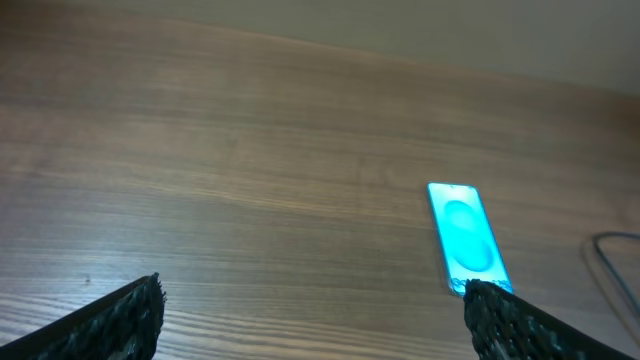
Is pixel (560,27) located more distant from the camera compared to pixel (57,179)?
Yes

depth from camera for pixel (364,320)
Approx. 0.310 m

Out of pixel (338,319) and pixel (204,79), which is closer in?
Pixel (338,319)

